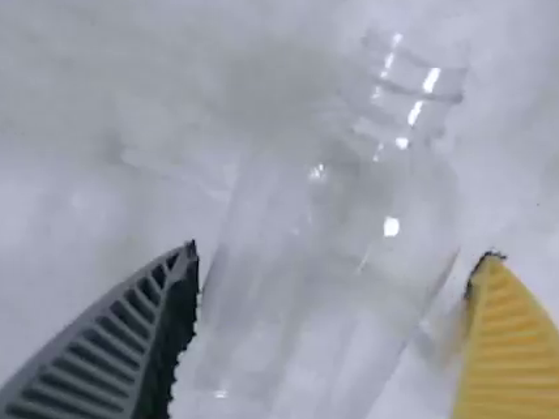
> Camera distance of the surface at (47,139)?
~128mm.
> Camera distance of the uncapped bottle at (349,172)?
~135mm.
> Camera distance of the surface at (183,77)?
~124mm.
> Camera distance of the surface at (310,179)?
~136mm.
